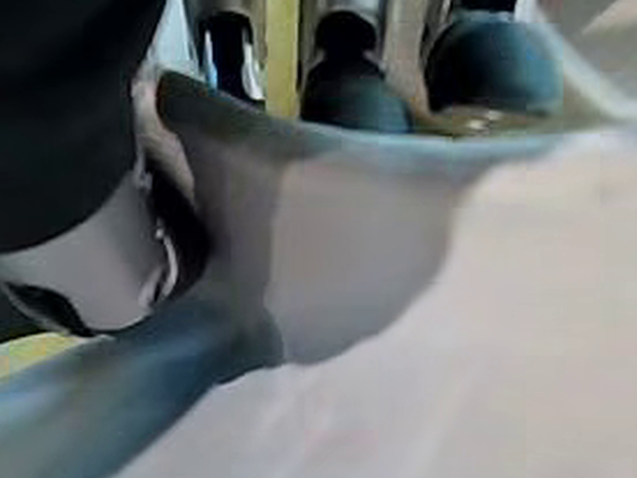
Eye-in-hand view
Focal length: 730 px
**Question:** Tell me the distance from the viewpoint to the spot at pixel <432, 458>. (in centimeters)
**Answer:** The camera is 7.4 cm from the spot at pixel <432, 458>.

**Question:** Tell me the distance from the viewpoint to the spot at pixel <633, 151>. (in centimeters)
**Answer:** The camera is 7.5 cm from the spot at pixel <633, 151>.

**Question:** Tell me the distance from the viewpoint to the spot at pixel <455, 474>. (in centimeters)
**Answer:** The camera is 7.2 cm from the spot at pixel <455, 474>.

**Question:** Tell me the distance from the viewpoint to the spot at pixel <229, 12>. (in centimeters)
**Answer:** The camera is 14.0 cm from the spot at pixel <229, 12>.

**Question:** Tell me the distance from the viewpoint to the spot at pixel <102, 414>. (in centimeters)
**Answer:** The camera is 12.0 cm from the spot at pixel <102, 414>.

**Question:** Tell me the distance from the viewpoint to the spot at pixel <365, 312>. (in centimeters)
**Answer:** The camera is 8.8 cm from the spot at pixel <365, 312>.

